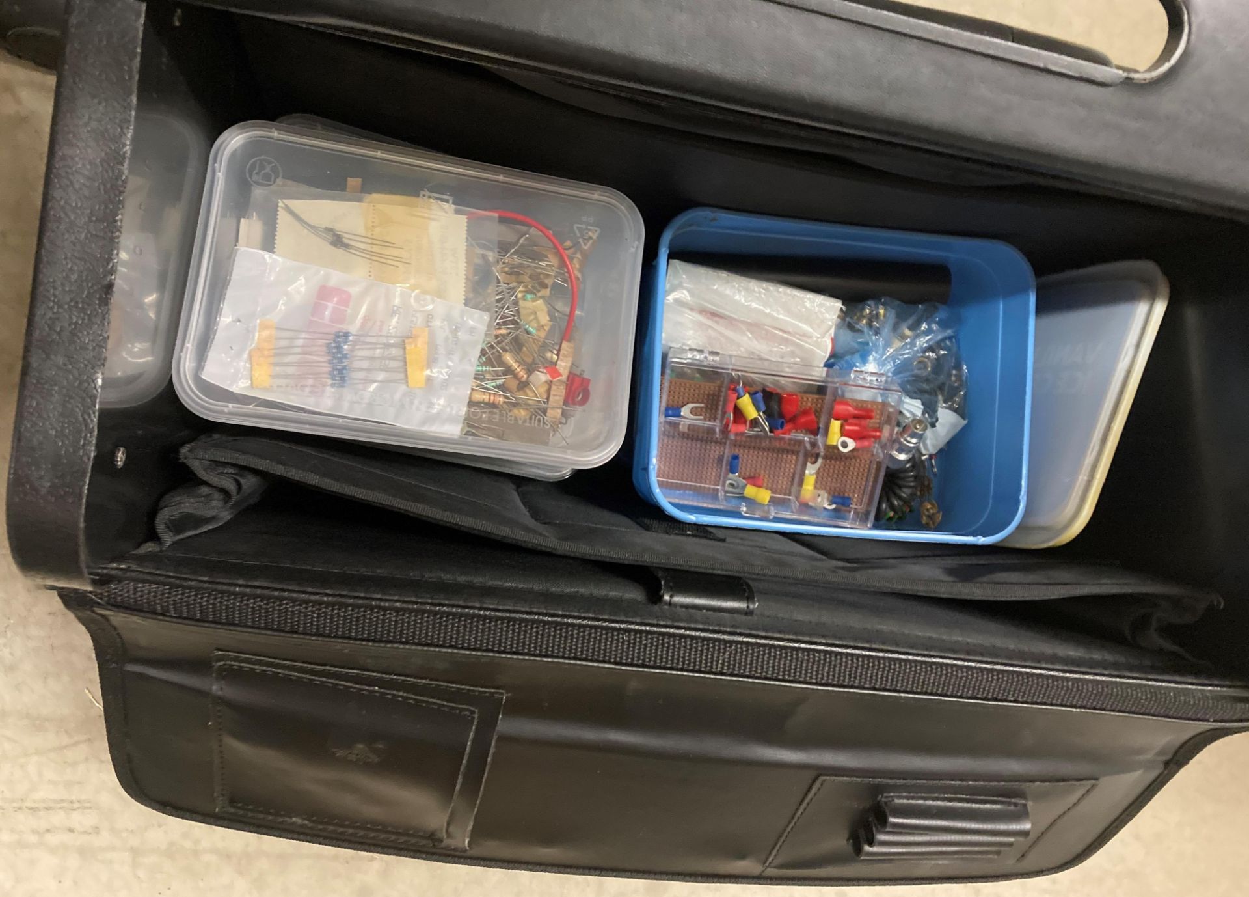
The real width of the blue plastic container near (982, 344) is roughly 0.14m.
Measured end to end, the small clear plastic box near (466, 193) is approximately 0.17m.
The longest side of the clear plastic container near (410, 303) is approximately 0.16m.
